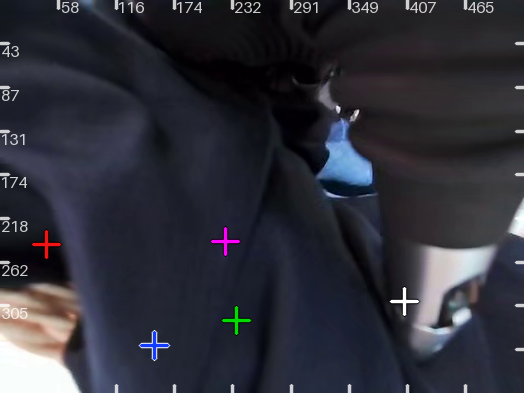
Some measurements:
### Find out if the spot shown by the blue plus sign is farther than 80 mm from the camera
no

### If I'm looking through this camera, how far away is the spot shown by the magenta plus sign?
87 mm

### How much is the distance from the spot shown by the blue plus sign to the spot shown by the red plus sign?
70 mm

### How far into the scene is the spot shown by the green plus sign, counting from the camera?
70 mm

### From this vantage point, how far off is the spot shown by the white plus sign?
97 mm

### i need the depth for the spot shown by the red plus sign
98 mm

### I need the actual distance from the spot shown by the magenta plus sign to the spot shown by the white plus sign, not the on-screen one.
70 mm

